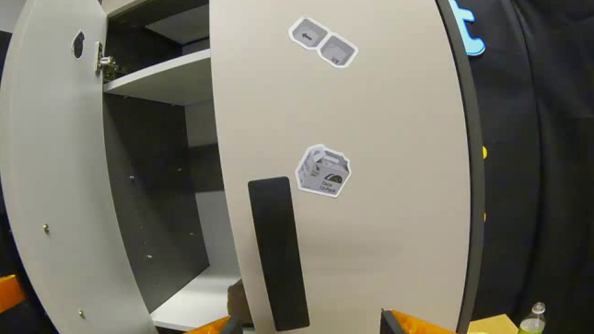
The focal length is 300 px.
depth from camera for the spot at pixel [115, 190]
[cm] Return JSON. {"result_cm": 40.0}
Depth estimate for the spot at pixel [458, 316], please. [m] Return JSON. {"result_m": 0.303}
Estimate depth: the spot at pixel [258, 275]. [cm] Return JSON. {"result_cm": 32.3}
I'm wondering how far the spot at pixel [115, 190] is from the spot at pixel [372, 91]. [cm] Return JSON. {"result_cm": 40.2}
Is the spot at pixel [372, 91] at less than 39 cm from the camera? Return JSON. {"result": true}
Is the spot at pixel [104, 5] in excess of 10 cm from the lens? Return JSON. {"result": true}
